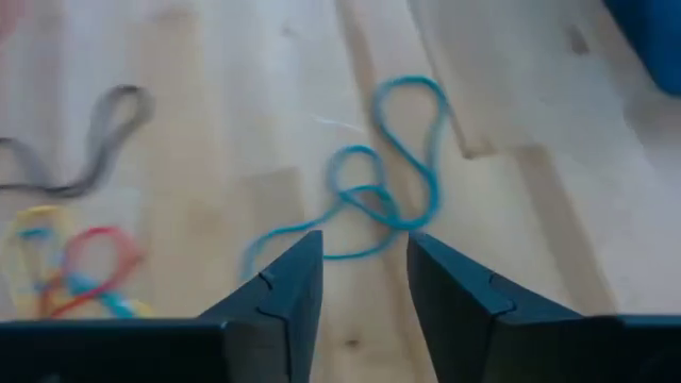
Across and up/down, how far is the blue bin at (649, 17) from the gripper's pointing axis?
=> You'd move 0.148 metres right and 0.076 metres up.
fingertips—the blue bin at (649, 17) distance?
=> I'd put it at 0.194 metres.
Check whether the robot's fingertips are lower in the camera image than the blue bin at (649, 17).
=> Yes.
